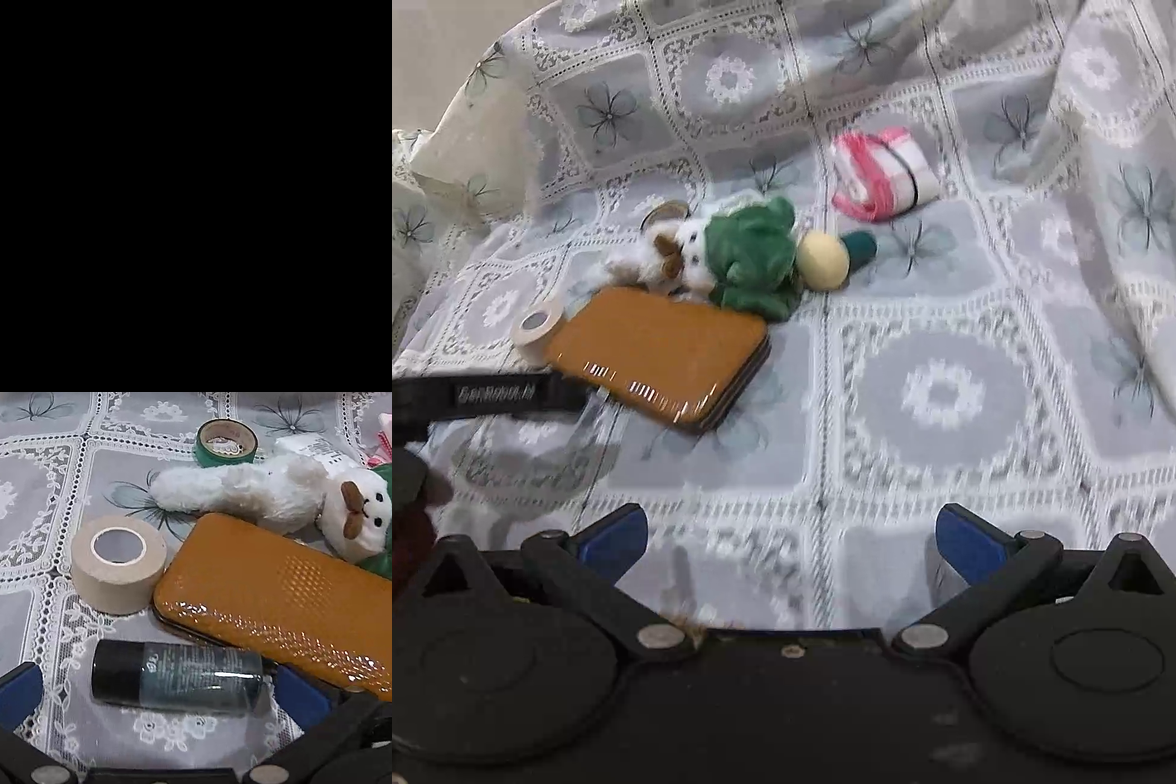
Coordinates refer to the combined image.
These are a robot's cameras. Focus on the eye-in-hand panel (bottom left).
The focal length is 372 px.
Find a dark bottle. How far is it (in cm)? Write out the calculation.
Position in the image: (176, 678)
Edges: (91, 673), (262, 682)
Size in the image = sqrt((262 - 91)^2 + (682 - 673)^2) = 171 px
Real size ≈ 6.7 cm
Distance = focal length * real size / size in the image = 372 * 6.7 / 171 = 14.6 cm
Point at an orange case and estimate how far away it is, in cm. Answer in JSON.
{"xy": [292, 603], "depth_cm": 17.2}
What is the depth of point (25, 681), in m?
0.120
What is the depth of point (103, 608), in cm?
18.0
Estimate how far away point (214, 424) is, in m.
0.272
